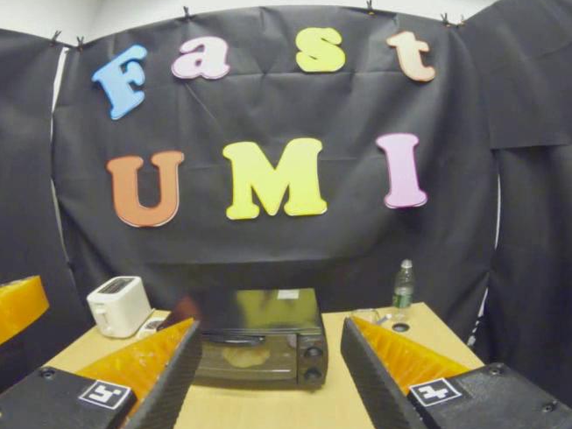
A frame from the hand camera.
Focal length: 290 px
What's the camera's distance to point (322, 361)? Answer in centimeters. 48.3
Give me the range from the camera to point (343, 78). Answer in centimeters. 93.5
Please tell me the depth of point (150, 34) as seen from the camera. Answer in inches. 32.1
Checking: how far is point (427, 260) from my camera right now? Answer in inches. 38.1
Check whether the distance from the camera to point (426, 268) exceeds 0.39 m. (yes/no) Yes
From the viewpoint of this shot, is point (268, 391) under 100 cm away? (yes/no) Yes
